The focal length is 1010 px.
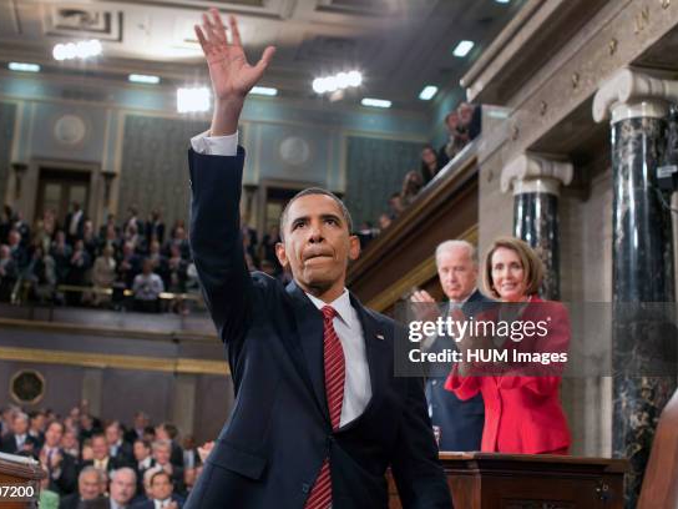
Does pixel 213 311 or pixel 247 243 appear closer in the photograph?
pixel 213 311

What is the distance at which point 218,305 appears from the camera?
2.02m

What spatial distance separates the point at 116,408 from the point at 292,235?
13897 millimetres

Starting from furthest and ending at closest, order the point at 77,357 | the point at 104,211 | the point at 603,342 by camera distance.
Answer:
the point at 104,211 → the point at 77,357 → the point at 603,342

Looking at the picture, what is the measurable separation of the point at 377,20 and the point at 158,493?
406 inches

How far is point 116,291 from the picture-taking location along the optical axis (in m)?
15.3

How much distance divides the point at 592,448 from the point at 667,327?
65.4 inches

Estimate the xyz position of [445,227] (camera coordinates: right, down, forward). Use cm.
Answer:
(97, -24, 919)

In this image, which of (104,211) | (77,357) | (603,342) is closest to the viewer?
(603,342)

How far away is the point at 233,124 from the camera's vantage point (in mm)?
1982

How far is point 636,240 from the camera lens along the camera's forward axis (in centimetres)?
523

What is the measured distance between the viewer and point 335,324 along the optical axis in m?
2.16

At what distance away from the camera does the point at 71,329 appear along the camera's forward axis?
1513 centimetres

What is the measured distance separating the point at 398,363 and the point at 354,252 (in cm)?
28

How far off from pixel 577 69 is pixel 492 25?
969 centimetres

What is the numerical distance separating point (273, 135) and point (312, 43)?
8.50 ft

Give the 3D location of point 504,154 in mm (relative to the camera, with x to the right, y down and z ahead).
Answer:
(1148, -698, 7044)

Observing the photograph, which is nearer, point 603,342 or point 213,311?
point 213,311

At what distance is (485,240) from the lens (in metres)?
7.26

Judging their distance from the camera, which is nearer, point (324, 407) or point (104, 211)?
point (324, 407)

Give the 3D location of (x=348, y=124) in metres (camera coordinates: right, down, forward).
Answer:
(0.18, -2.46, 19.11)

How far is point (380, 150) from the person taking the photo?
19075mm

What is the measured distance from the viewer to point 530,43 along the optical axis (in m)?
6.26
